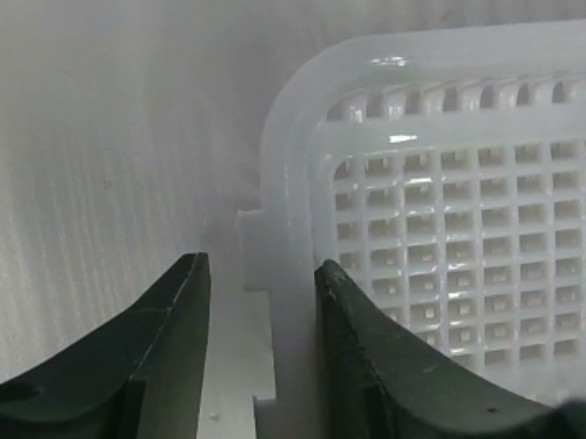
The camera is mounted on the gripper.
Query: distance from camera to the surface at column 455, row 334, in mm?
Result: 167
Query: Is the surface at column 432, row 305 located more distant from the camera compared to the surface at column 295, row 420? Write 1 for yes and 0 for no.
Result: 1
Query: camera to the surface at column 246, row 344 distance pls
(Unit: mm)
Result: 164
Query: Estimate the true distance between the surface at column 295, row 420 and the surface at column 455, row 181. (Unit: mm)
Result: 69
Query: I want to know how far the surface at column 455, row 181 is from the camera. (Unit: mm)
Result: 159
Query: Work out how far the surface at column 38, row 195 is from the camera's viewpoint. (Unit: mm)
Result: 148
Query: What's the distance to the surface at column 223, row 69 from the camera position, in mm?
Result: 151
